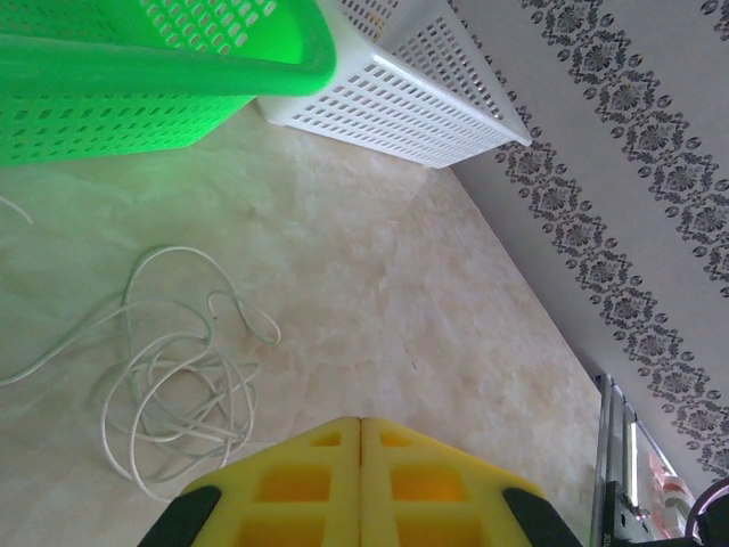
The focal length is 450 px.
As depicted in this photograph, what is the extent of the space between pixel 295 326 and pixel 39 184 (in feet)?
0.457

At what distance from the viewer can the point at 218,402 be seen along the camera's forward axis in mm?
201

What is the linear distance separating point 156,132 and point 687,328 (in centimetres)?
65.1

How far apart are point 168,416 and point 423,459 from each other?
0.143 metres

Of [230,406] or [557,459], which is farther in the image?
[557,459]

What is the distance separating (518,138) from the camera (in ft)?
1.487

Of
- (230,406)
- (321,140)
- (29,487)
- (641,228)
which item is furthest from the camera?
(641,228)

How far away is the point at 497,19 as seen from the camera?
0.588 meters

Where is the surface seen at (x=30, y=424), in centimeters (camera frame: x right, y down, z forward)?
(-11.0, 5.0, 14.9)

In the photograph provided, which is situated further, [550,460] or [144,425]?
[550,460]

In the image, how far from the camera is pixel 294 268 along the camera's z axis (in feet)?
0.920

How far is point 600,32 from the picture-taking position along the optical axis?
53.6 cm

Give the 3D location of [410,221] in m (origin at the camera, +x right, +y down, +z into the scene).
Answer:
(0.051, -0.053, 0.428)

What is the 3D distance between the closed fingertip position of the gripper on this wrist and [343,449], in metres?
0.018

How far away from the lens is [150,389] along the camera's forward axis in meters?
0.183

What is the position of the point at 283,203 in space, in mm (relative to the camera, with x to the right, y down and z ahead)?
(-50, -50, 305)

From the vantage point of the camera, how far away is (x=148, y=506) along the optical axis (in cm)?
16.2

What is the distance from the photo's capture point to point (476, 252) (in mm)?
511

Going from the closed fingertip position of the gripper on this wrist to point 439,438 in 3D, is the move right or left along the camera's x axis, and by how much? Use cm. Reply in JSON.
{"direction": "right", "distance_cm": 5.4}

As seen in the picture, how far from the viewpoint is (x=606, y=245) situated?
59.5 centimetres

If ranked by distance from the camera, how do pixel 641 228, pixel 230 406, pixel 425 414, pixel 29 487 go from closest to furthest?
1. pixel 29 487
2. pixel 230 406
3. pixel 425 414
4. pixel 641 228

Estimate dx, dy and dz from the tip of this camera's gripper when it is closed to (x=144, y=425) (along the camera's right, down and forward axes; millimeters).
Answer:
(-84, 24, 81)

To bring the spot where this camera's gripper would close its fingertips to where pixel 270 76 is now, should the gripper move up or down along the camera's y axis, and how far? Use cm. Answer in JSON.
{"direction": "up", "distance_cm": 11.5}

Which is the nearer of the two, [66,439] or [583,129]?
[66,439]

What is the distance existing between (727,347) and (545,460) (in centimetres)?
35.5

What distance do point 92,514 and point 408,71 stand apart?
0.920ft

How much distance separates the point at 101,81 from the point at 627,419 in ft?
2.277
